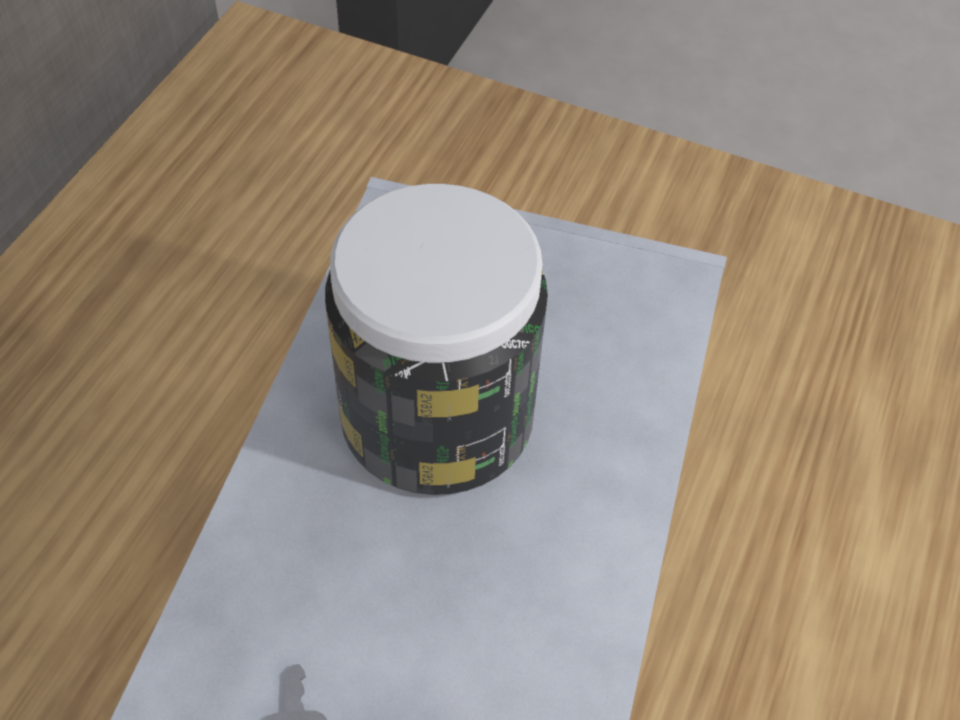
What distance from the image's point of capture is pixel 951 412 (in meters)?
0.81

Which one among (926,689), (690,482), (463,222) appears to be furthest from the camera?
(690,482)

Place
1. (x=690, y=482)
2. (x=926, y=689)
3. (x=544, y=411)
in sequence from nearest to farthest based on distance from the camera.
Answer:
(x=544, y=411) < (x=926, y=689) < (x=690, y=482)

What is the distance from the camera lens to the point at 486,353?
16.50 inches

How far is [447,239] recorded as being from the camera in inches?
16.97

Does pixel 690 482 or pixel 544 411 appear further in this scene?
pixel 690 482

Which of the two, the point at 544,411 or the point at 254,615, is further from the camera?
the point at 544,411

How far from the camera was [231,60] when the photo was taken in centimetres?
100.9

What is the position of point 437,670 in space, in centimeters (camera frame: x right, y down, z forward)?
(-1.7, 12.1, 44.5)

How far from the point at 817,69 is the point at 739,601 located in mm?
1507

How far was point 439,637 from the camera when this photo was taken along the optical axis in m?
0.45

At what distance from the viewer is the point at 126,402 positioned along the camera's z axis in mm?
793

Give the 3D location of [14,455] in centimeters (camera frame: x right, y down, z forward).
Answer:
(-31.2, 6.4, 76.5)

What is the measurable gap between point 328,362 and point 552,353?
10.5cm

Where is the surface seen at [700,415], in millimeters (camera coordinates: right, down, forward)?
(154, 39, 799)

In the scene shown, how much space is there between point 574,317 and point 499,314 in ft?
0.48

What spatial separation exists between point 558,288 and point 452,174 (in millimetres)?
394

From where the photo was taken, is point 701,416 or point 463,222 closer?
point 463,222

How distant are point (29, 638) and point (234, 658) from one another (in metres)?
0.31

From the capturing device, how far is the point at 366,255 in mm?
425

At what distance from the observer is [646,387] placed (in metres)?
0.53

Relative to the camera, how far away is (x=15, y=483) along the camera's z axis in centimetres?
75.3

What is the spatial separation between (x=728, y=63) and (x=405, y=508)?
1692 millimetres
